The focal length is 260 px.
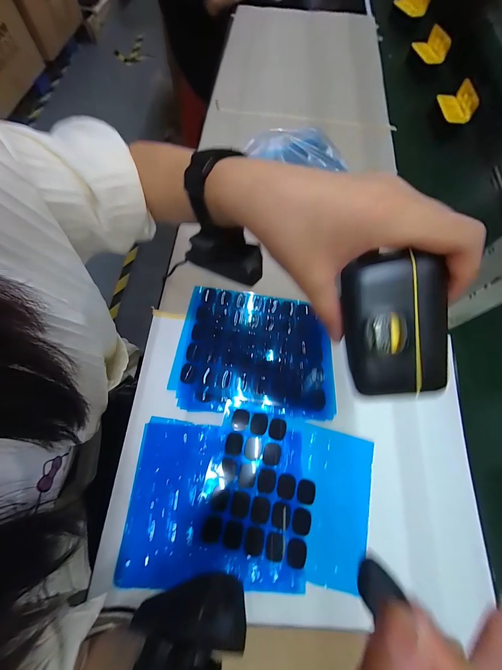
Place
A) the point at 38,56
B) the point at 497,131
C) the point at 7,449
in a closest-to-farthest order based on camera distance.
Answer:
the point at 7,449 → the point at 497,131 → the point at 38,56

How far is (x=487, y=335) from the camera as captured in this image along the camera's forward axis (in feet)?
1.923

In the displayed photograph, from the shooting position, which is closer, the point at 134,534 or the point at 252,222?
the point at 252,222

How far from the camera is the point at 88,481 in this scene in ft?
1.146

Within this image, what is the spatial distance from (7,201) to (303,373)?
307 millimetres

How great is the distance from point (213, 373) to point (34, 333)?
19.4 cm

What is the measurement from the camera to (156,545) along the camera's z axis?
0.868 ft

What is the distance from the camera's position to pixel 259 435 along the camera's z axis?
0.309 m

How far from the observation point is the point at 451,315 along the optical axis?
32.3 cm

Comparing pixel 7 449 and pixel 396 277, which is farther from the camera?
pixel 7 449

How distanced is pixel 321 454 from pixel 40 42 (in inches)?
116.53

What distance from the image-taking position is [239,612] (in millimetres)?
138

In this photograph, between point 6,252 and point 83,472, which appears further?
point 83,472

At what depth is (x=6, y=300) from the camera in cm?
14.7

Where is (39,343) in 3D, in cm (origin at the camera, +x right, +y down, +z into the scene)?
(-13.4, 0.6, 16.7)

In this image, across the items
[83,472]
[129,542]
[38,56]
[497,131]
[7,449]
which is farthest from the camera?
[38,56]

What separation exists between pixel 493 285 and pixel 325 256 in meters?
0.236

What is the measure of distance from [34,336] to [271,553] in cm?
29.0

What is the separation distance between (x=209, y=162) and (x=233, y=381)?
232 mm

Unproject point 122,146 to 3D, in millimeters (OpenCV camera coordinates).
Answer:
(-109, -160, 224)

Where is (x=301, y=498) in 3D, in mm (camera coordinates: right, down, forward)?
(55, 179, 287)

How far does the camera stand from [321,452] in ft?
1.008

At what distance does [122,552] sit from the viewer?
264 millimetres
